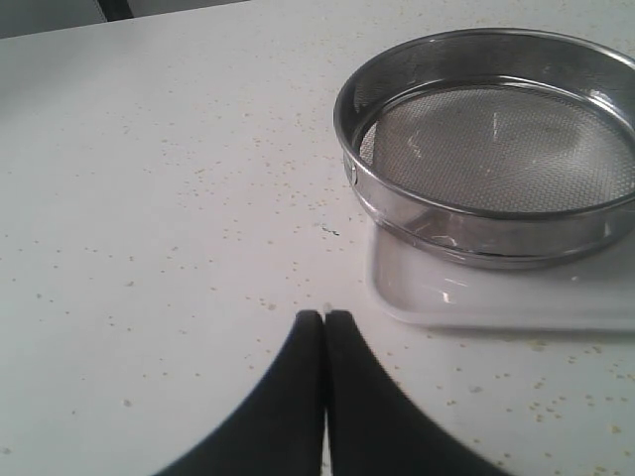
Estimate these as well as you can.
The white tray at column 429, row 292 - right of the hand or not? yes
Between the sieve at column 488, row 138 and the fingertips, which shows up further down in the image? In the image, the fingertips appear further down.
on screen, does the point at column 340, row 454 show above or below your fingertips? The point at column 340, row 454 appears below the fingertips in the picture.
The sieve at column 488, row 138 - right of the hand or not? yes
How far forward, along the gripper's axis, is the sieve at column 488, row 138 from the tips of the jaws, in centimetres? It's 24.2 centimetres.
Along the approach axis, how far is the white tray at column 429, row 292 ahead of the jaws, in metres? 0.146 metres forward.
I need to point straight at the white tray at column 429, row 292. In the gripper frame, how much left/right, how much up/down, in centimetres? The gripper should go 6.3 centimetres right and 6.7 centimetres down.
